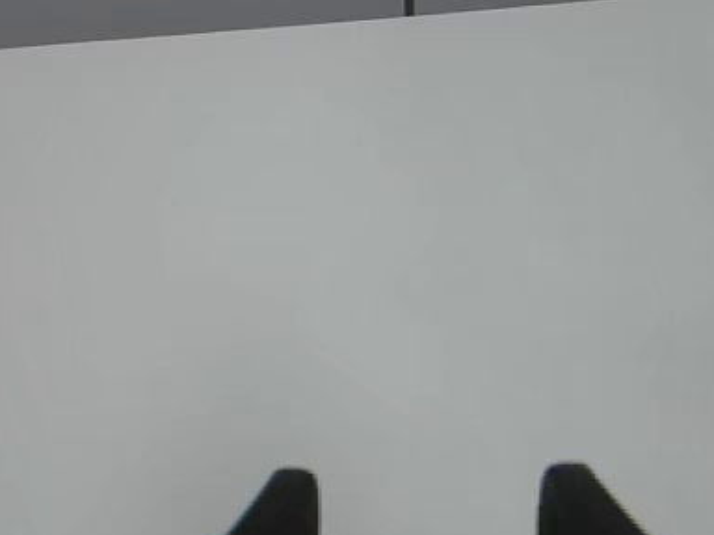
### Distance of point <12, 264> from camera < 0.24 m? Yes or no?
no

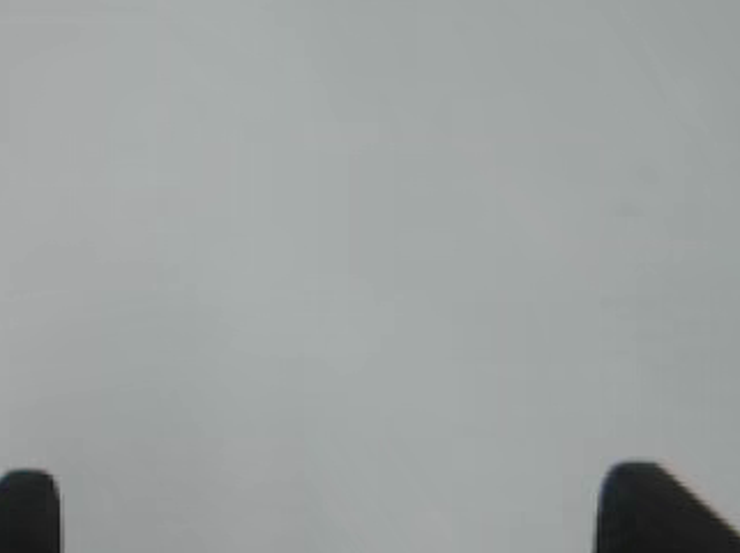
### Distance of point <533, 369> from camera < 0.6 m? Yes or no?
yes

